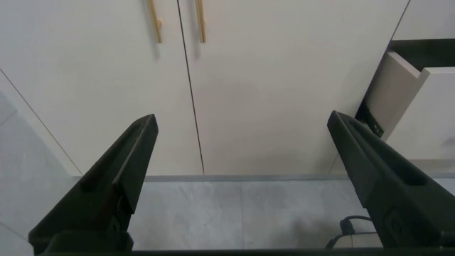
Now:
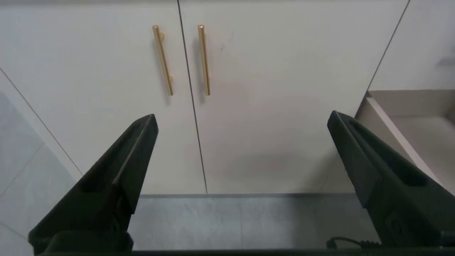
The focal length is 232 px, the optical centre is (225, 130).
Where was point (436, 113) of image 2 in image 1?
out of view
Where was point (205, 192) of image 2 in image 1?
[202, 173]
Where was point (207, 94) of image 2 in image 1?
[202, 41]
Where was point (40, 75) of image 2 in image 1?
[0, 19]
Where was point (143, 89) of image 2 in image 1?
[127, 39]
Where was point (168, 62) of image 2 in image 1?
[154, 1]
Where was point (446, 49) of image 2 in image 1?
out of view
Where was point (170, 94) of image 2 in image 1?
[159, 41]
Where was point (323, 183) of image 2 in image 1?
[333, 162]
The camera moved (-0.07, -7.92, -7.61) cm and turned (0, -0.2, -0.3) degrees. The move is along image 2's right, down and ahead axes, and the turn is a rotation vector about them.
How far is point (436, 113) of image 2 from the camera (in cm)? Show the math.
Match in image 1: out of view, so can't triangulate
Estimated depth ≈ 64.9 cm
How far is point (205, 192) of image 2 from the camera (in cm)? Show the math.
Match in image 1: (202, 173)
Lens distortion: small
Corrected for the turn = (202, 173) rotated by (0, 0.2, 0.3) degrees = (203, 173)
Parallax in y = 173 − 192 = -19 px
Pixels from centre = 173 − 130 = 43 px
Depth = (focal length × move down − pixels from centre × move ahead) ÷ parallax = (232 × (-7.92) − 43 × (-7.61)) ÷ (-19) = (-1837.44 − (-327.23)) ÷ (-19) = -1510.21 ÷ (-19) = 79.5 cm
